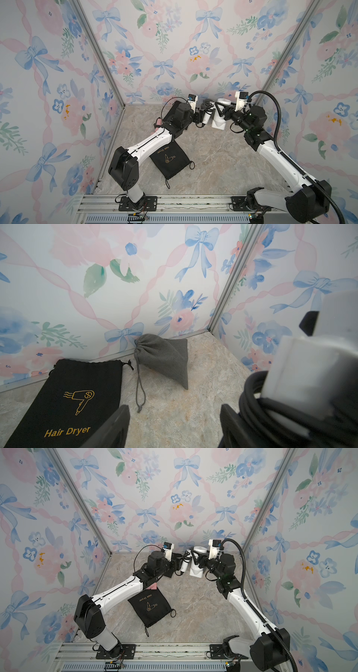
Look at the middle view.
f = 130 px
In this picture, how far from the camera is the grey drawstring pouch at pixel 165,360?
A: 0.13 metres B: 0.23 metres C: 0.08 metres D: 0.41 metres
D
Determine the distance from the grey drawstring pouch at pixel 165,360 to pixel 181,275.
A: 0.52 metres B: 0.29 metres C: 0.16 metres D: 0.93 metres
B
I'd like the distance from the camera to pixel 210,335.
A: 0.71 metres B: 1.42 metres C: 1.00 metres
A
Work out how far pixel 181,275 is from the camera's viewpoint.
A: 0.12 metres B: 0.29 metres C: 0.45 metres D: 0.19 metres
C
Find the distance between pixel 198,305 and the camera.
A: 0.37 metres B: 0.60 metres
B
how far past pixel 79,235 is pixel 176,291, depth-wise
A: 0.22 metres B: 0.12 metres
A
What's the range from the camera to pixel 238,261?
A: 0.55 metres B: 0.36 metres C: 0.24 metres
A
